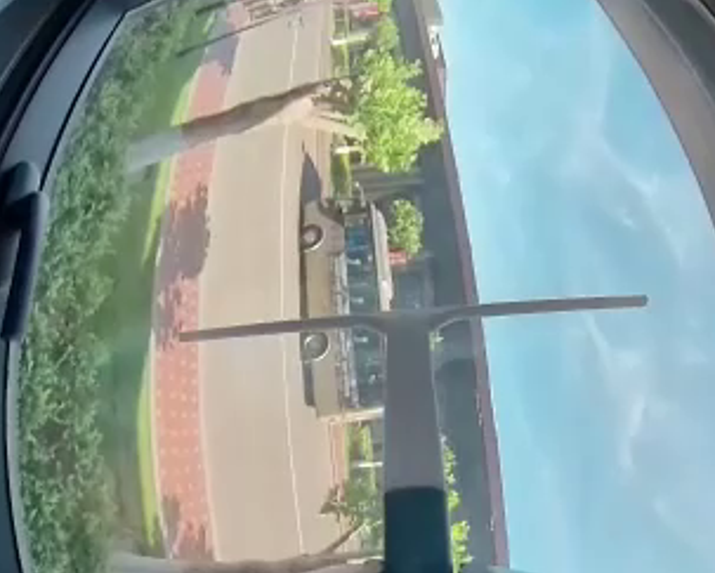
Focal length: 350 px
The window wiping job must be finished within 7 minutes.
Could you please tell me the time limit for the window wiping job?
The time limit for the job is 7 minutes.
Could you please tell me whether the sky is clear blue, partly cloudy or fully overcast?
The sky is partly cloudy, with thin, wispy clouds over blue.
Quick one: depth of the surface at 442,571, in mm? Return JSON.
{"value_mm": 77}
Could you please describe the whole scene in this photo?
The photo is a sideways view through a window with a dark frame, showing a street with a parked vehicle, trees, a hedge and a blue sky. In front of the view is a T-shaped tool with a long thin bar and a dark handle, resembling a squeegee. A reddish paved strip and some grass run along the street.
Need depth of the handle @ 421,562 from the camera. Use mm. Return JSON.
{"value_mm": 79}
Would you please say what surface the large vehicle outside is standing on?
On the paved street
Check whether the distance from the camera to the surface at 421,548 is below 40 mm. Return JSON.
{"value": false}
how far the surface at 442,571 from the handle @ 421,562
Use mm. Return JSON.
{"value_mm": 7}
